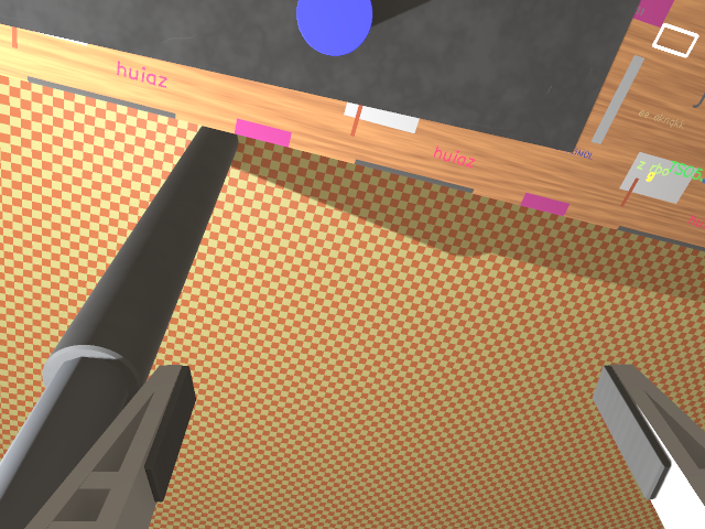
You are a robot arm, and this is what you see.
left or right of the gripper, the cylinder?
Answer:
left
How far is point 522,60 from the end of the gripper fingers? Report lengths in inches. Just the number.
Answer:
14.3
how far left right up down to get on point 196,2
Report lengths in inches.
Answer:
left: 4.5, then up: 1.4
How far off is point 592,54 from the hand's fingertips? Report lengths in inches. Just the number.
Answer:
15.3
